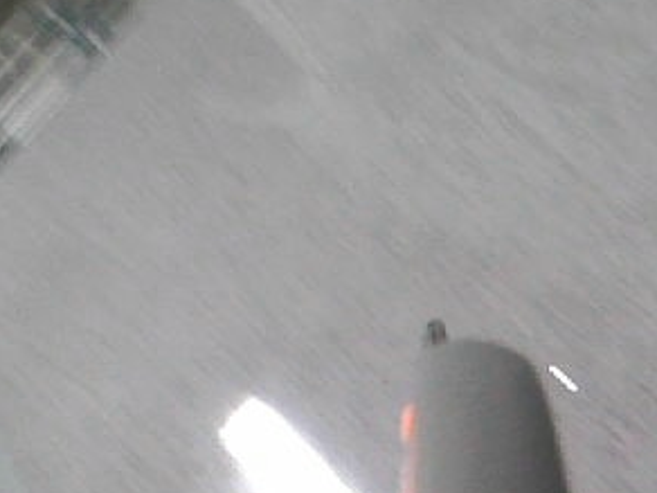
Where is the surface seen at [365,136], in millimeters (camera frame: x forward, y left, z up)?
(719, -24, 71)

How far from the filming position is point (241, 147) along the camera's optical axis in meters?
0.82

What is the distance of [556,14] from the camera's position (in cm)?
66.5

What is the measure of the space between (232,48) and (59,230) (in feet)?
0.67

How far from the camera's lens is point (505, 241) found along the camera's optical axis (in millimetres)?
569

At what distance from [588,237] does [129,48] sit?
2.153 feet

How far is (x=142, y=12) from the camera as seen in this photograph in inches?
43.99

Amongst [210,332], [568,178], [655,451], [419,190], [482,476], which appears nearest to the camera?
[482,476]

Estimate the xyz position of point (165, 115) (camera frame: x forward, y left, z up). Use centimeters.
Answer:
(93.4, 13.2, 10.6)

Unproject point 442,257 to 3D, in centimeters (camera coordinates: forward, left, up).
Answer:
(59.4, -6.1, -0.6)

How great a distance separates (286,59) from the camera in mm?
857

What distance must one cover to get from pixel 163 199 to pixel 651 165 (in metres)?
0.42

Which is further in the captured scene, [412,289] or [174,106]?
[174,106]

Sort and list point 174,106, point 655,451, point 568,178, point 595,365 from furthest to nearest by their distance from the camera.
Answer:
point 174,106 > point 568,178 > point 595,365 > point 655,451

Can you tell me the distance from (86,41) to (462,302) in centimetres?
65.9

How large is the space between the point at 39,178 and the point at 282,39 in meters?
0.28

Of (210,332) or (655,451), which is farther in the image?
(210,332)

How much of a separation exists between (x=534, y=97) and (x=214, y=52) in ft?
1.28

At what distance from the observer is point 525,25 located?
2.229 ft

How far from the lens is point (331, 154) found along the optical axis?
73.2 centimetres

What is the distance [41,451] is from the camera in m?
0.73

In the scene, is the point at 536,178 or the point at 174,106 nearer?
the point at 536,178

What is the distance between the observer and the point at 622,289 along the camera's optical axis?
0.50 m
